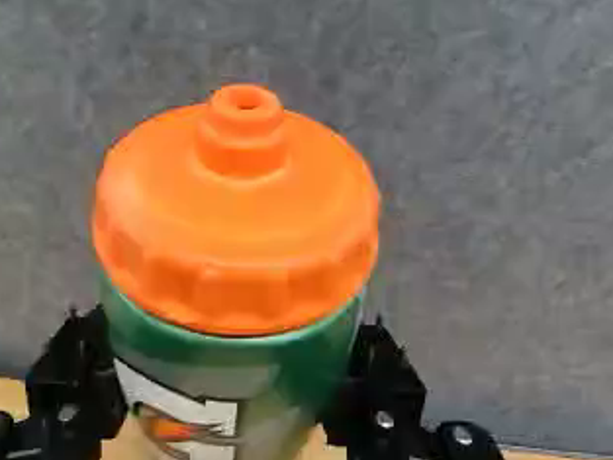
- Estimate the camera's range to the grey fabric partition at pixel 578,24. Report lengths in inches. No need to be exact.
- 9 inches.
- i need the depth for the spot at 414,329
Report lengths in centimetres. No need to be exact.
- 37 centimetres.
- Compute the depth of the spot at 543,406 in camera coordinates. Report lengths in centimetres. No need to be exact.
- 42 centimetres.
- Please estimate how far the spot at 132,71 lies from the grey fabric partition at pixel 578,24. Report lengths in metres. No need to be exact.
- 0.22 metres.
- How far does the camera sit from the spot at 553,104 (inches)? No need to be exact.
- 10 inches.
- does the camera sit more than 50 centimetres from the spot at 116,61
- No.
